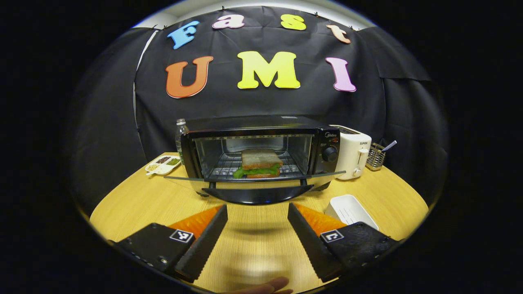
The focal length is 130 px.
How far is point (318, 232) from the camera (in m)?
0.074
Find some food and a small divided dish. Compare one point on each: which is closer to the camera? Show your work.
Food: at (262, 163), depth ≈ 31.2 cm
Small divided dish: at (158, 168), depth ≈ 39.7 cm
Depths: 31.2 < 39.7
Closer: food
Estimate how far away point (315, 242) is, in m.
0.062
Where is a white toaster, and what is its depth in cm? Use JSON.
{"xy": [354, 142], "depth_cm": 27.8}
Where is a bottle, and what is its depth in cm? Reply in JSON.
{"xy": [180, 123], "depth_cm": 33.3}
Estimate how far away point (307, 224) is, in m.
0.089
